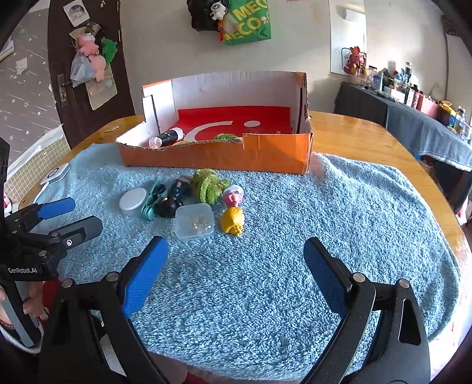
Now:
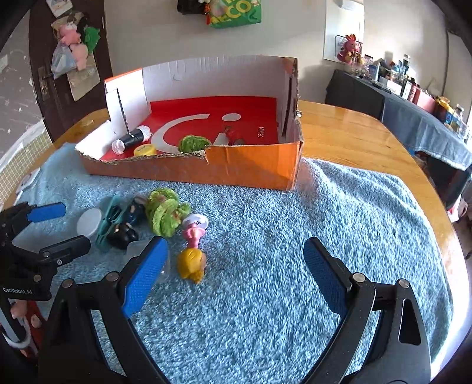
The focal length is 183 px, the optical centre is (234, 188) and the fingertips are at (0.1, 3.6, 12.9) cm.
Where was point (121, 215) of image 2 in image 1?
[166, 191]
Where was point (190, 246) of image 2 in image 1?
[231, 206]
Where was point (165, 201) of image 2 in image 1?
[210, 175]
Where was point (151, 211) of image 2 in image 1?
[199, 182]
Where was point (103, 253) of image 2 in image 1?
[147, 221]
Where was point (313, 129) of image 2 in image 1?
[322, 133]
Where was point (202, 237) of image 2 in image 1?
[240, 202]
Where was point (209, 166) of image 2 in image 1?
[242, 152]
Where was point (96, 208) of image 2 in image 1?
[140, 188]
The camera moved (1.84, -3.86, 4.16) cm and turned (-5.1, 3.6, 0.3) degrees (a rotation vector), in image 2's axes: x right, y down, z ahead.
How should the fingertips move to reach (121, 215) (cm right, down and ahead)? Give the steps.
Match in image 1: (166, 191)
Lens distortion: too large to triangulate
Estimated depth ≈ 14.4 cm
Right of the camera ≈ -10.5 cm
Down from the camera ≈ 2.5 cm
From the fingertips = (right, down, depth) − fingertips = (-10.5, 2.5, 14.4) − (0.1, 3.6, 12.9) = (-10.6, -1.1, 1.5) cm
If I closed now, would that point be between the fingertips? no
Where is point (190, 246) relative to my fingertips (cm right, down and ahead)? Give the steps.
Match in image 1: (231, 206)
Lens distortion: small
Corrected for the turn = (231, 206) rotated by (5.1, -3.6, -0.3) degrees = (220, 190)
Parallax in y = 190 − 246 = -56 px
Pixels from centre = 190 − 188 = 2 px
Depth = (focal length × move down − pixels from centre × move ahead) / parallax = (183 × (-3.86) − 2 × 4.16) / (-56) = (-706.38 − 8.32) / (-56) = -714.7 / (-56) = 12.8 cm
Right of the camera ≈ -3.3 cm
Down from the camera ≈ 4.3 cm
From the fingertips = (right, down, depth) − fingertips = (-3.3, 4.3, 12.8) − (0.1, 3.6, 12.9) = (-3.4, 0.7, -0.1) cm
If I closed now, would that point be between the fingertips? maybe
